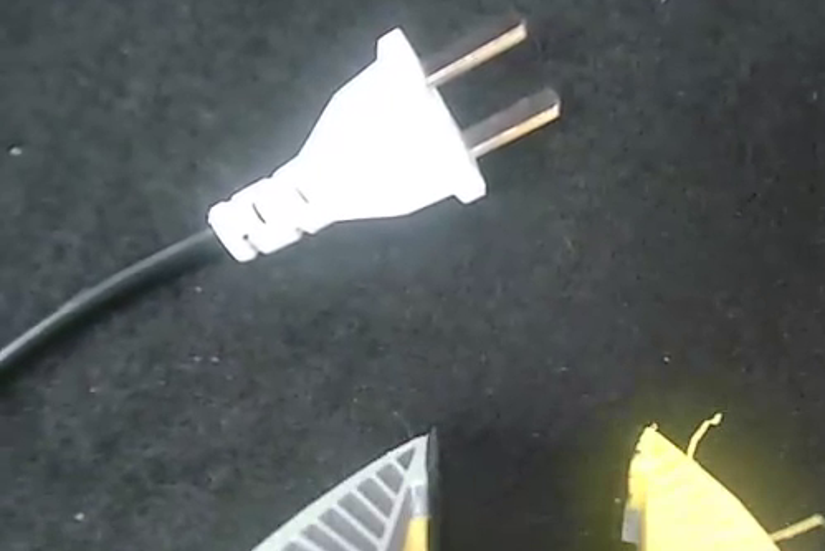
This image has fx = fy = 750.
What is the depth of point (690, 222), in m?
0.13
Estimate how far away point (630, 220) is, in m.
0.13
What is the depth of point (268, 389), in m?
0.12
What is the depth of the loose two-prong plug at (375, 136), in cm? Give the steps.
Real size: about 2.1 cm
Edges: (333, 94), (439, 200)
Apparent size = sqrt((439 - 333)^2 + (200 - 94)^2) = 150 px
Distance from the camera = focal length * real size / apparent size = 750 * 2.1 / 150 = 10.5 cm
